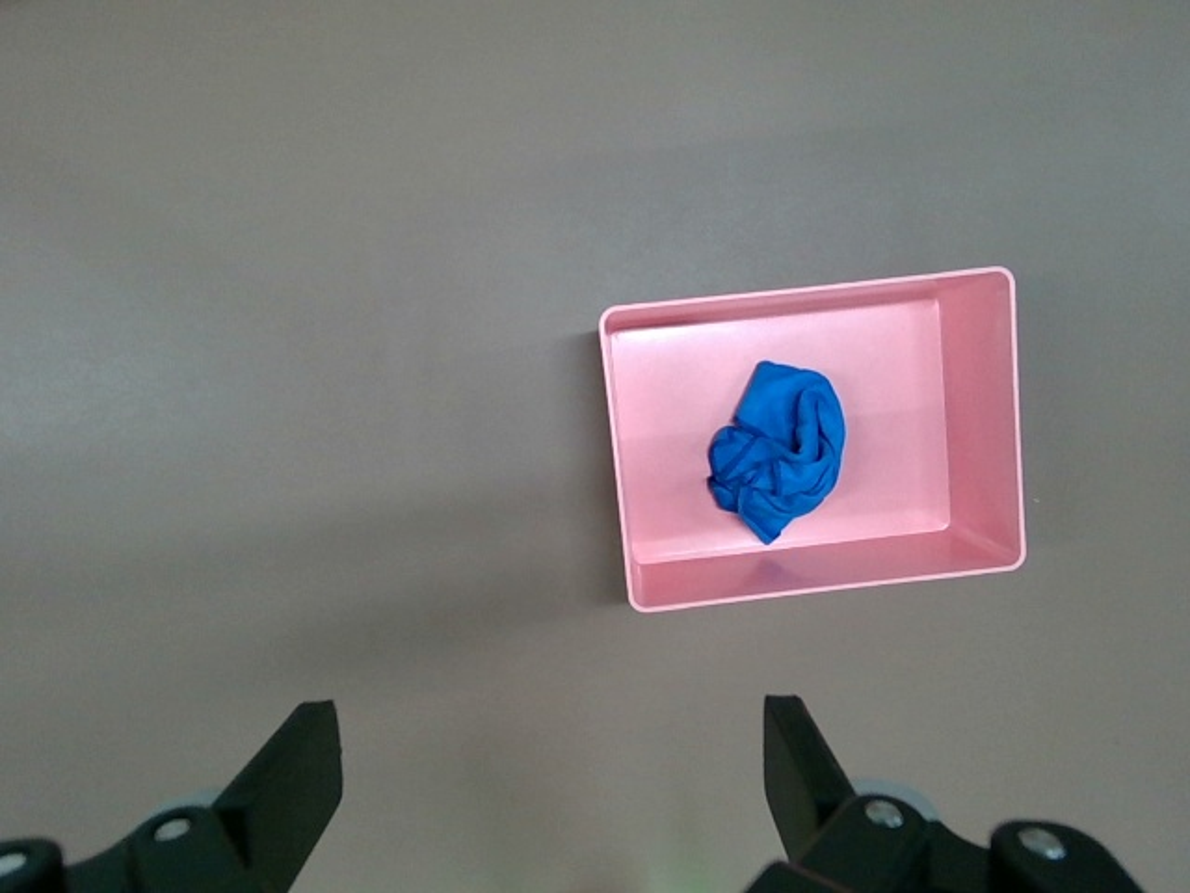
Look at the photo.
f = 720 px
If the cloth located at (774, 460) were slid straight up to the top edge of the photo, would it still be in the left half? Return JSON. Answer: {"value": "no"}
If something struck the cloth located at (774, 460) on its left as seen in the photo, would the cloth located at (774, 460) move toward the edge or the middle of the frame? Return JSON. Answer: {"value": "the edge"}
